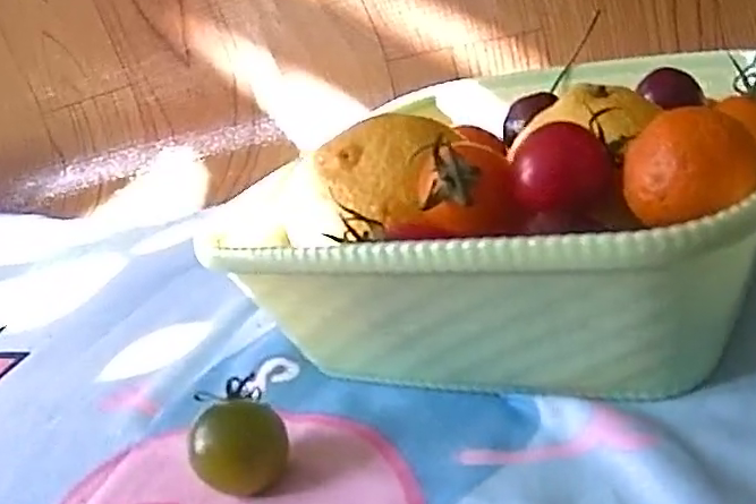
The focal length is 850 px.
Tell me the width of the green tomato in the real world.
roughly 1.1 in
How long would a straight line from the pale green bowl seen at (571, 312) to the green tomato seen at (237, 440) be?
roughly 3.6 in
